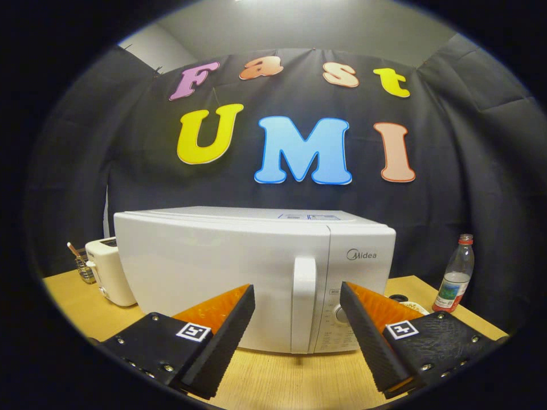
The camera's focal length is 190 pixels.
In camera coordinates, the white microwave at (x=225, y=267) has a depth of 17.9 cm.
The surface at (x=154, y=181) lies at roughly 70.5 cm from the camera.
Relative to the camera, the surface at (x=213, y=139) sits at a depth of 68.6 cm.
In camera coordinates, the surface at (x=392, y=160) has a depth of 58.2 cm.
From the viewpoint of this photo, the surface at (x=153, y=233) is 19.4 cm away.
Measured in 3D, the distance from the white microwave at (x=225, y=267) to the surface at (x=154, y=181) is 73.9 cm.
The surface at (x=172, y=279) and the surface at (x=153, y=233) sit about 7.0 cm from each other.
